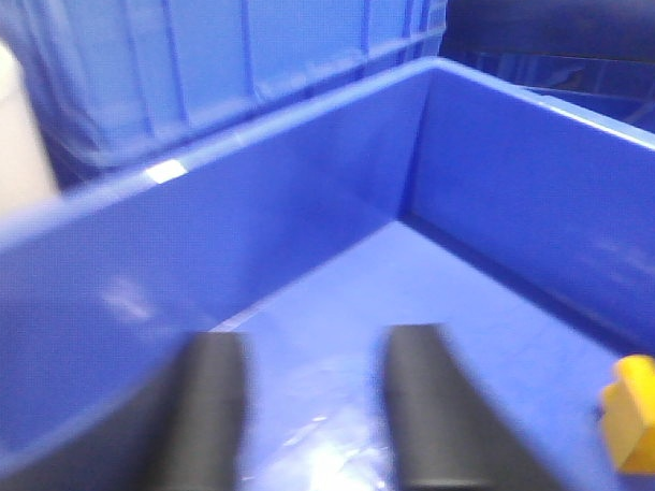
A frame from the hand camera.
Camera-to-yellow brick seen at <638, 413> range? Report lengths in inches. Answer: 14.0 in
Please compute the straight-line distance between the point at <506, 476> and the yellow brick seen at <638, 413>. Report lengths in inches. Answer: 13.7 in
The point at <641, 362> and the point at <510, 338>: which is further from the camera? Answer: the point at <510, 338>
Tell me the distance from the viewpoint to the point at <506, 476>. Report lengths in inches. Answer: 2.7 in
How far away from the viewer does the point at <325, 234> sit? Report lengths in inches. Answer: 19.8 in
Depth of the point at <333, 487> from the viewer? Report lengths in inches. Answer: 14.4 in
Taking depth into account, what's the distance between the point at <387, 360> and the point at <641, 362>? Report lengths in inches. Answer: 13.9 in
